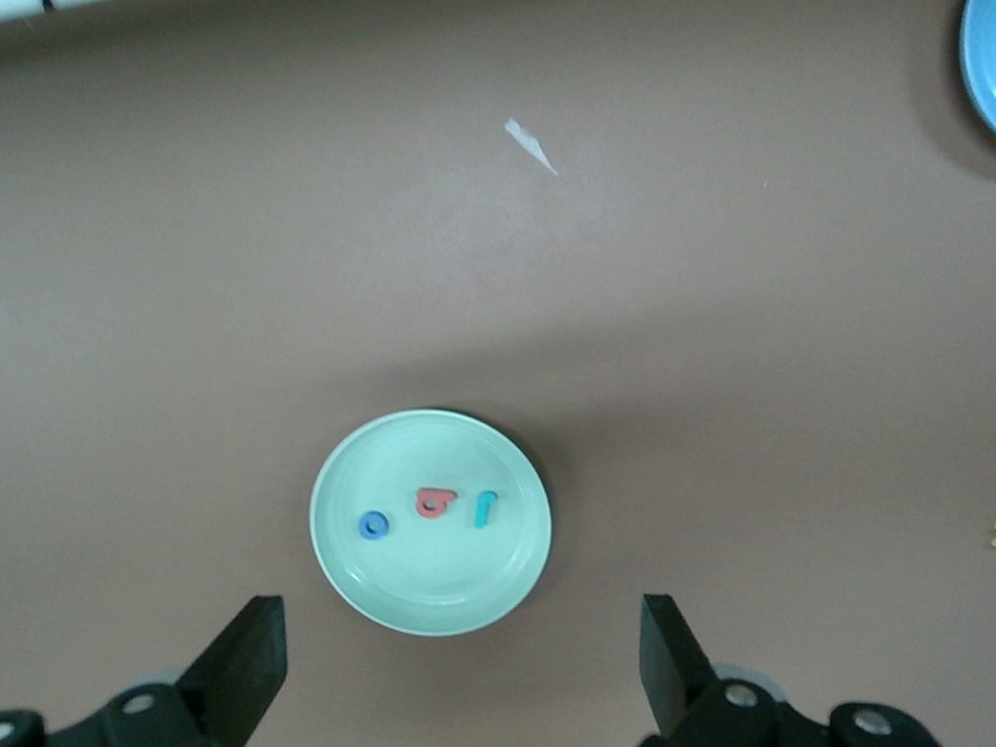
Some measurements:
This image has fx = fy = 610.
State the lateral offset of the green plate near (430, 564) with respect to the gripper tips. In centimeters, please. 5.4 to the left
How much reach is still needed along the approach axis to get level with the green plate near (430, 564), in centimeters? 35.2
